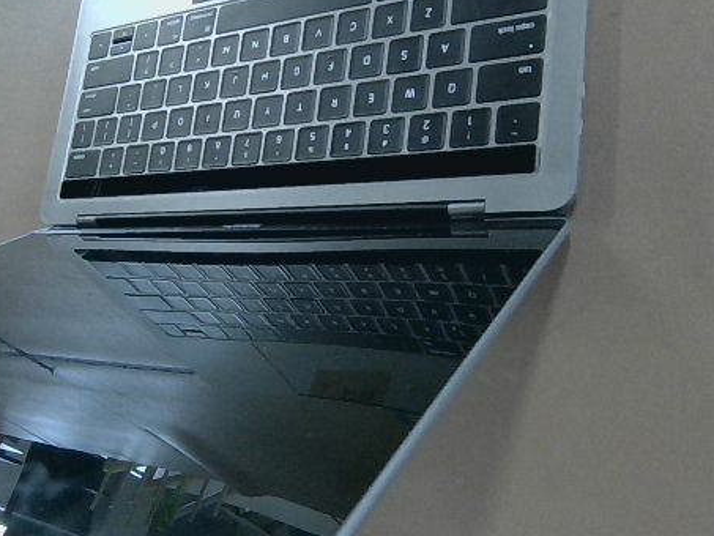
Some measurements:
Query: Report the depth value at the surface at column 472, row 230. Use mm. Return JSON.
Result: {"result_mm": 295}
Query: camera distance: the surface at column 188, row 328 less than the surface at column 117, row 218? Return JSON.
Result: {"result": true}
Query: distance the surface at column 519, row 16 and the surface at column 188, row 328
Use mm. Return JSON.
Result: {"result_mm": 184}
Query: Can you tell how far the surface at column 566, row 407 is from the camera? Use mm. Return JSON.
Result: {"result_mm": 267}
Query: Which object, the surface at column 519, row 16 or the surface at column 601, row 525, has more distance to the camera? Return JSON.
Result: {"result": "surface at column 519, row 16"}
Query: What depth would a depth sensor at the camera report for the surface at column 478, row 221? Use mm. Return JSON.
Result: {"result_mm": 293}
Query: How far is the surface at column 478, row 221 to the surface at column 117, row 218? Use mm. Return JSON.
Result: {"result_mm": 204}
